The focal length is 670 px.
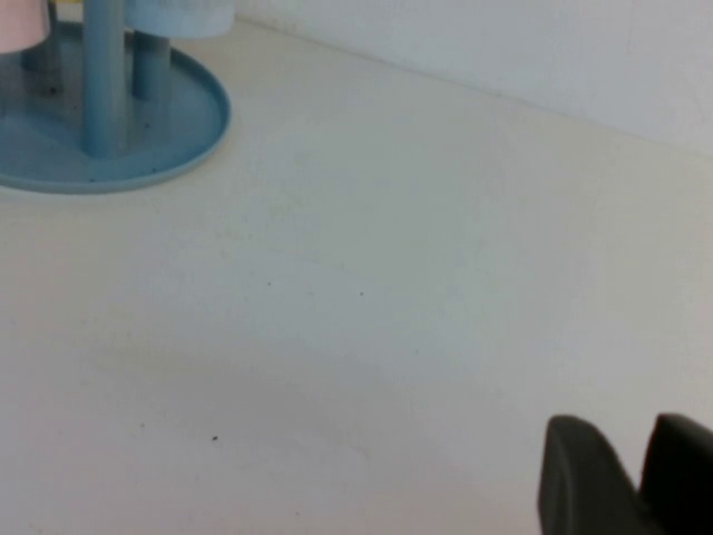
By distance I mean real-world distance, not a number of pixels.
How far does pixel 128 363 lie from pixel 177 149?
0.157 meters

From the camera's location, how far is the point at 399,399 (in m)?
0.305

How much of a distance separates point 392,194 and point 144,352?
188 millimetres

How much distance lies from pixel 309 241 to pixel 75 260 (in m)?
0.117

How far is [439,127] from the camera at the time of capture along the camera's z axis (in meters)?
0.484

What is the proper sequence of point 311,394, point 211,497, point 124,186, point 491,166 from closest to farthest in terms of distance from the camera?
1. point 211,497
2. point 311,394
3. point 124,186
4. point 491,166

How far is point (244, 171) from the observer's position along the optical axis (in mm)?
398

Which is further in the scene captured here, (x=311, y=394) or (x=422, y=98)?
(x=422, y=98)

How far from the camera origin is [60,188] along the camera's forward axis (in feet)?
1.149

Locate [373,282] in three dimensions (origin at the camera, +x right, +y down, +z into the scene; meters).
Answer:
(0.010, 0.000, 0.356)

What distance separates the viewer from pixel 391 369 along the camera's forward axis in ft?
1.038

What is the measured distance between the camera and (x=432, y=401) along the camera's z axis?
0.309 m

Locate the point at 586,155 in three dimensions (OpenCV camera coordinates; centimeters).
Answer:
(17.2, -9.4, 50.3)

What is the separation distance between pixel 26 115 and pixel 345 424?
0.848 feet

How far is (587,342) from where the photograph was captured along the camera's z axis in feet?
1.181

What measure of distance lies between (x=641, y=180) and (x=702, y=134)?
0.285 feet

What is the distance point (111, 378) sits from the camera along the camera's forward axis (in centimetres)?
28.0

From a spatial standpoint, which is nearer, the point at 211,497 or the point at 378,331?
the point at 211,497

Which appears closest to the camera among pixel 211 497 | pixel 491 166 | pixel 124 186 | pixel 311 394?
pixel 211 497

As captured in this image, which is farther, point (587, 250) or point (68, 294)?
point (587, 250)

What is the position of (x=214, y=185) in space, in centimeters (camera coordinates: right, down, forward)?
(-7.9, -5.5, 38.3)

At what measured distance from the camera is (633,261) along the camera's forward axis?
422 mm

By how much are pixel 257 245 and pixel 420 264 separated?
0.295 feet
